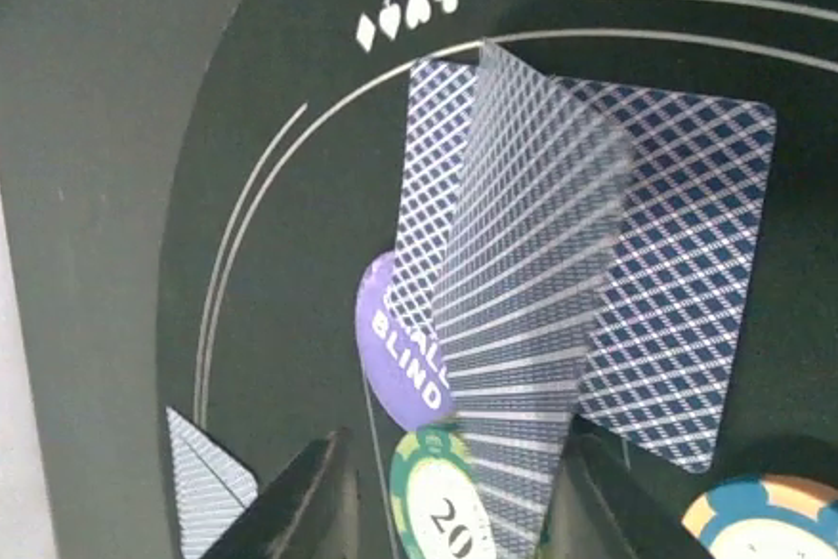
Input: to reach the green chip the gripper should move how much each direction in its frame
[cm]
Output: 0.1 centimetres to the left, 4.9 centimetres down, 3.4 centimetres forward
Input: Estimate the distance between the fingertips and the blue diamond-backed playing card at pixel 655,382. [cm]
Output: 5.0 centimetres
